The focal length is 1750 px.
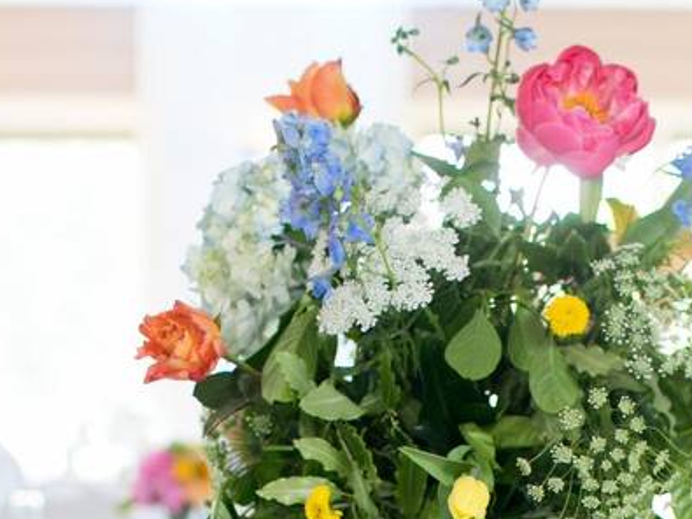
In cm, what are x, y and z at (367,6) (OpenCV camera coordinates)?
(10, -118, 818)

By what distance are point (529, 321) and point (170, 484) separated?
2835 mm

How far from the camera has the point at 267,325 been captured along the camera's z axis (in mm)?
1468

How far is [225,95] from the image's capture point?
8279 millimetres

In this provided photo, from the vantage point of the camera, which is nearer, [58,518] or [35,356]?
[58,518]

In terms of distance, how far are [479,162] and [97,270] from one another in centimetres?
749

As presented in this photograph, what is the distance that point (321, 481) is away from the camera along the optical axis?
4.63 feet

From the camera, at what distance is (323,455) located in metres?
1.41

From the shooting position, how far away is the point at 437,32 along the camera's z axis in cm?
828

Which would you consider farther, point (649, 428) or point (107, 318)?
point (107, 318)

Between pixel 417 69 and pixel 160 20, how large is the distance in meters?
1.26

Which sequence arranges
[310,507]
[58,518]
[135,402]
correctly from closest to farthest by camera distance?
[310,507], [58,518], [135,402]

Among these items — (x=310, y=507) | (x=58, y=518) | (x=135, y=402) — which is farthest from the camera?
(x=135, y=402)

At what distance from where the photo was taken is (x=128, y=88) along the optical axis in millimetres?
8442

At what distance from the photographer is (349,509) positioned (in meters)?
1.45

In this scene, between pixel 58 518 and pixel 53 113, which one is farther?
pixel 53 113

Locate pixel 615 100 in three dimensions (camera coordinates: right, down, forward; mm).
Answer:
(220, -129, 1420)

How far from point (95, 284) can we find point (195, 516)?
3.83m

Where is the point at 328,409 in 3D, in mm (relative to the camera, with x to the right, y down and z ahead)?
(-14, 120, 1407)

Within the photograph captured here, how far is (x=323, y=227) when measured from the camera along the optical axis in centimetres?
142

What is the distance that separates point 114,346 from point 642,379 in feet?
24.7

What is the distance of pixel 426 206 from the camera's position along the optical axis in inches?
58.1

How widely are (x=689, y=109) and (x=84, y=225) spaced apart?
3.08 metres
